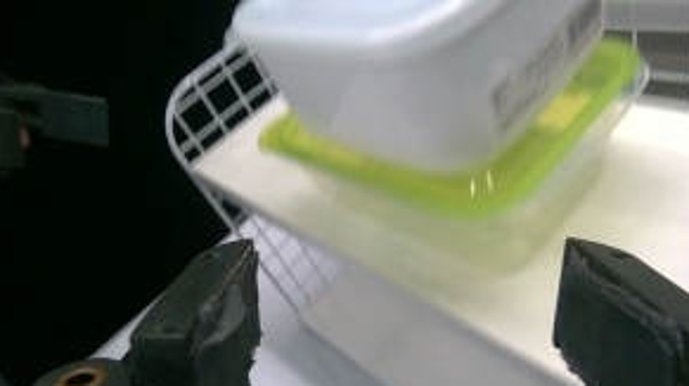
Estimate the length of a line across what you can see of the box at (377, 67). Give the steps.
True size ≈ 12.2 cm
Opposite edges: (266, 67), (576, 67)
Apparent size = 576 - 266 = 310 px
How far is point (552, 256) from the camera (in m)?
0.21
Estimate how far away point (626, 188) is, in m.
0.22
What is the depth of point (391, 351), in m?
0.44
